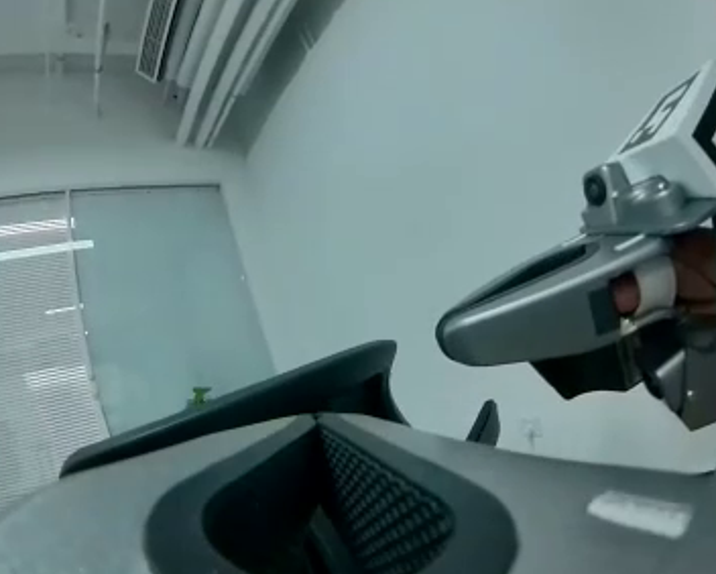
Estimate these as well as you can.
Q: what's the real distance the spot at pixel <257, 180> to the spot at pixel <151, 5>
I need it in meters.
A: 1.424 meters
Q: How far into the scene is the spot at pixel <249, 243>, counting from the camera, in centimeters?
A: 233.6 centimeters
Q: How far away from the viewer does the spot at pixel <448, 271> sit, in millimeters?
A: 1368 millimeters
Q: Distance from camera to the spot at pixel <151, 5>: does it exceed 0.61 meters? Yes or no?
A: Yes
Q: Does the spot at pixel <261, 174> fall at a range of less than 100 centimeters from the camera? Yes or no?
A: No
